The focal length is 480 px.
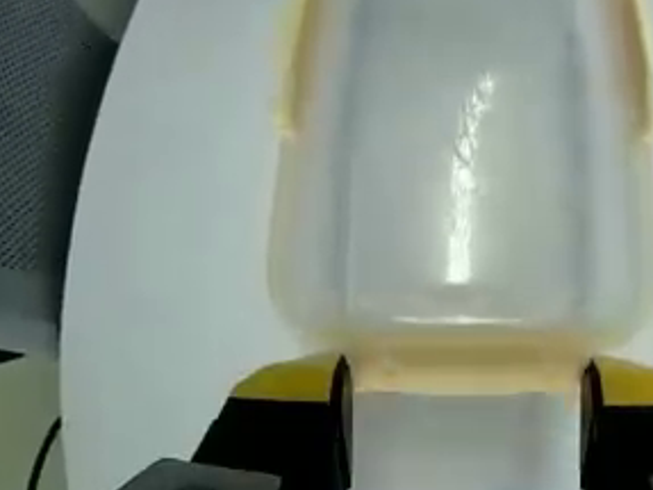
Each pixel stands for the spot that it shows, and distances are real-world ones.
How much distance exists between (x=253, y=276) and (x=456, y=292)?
0.087 m

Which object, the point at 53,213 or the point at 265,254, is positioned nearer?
the point at 265,254

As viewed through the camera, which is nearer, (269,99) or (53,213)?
(269,99)

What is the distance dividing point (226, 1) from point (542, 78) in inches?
6.87

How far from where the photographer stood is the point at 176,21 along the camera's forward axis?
247mm

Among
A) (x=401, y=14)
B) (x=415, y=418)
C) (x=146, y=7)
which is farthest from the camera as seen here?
(x=146, y=7)

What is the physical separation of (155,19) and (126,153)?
0.082 m

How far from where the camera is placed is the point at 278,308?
0.678 ft

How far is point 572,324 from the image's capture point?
0.174 m

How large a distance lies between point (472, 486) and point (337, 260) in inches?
4.31

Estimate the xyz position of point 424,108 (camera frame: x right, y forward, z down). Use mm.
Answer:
(41, 198, -58)

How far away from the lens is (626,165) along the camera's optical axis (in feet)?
0.579

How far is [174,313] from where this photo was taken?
0.719 ft

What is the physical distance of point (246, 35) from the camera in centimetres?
23.3

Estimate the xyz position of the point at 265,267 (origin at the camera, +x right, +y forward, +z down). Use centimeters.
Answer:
(-2.7, 21.1, 1.0)

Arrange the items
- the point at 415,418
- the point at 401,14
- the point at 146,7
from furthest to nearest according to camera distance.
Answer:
the point at 146,7 → the point at 401,14 → the point at 415,418

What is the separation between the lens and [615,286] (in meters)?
0.172

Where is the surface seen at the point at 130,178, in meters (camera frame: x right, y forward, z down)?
(-0.103, 0.237, -0.029)

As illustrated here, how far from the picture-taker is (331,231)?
0.662 ft

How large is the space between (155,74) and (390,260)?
0.535ft

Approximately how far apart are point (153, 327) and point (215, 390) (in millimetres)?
42

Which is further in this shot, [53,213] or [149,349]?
[53,213]

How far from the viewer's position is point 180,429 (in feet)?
0.691
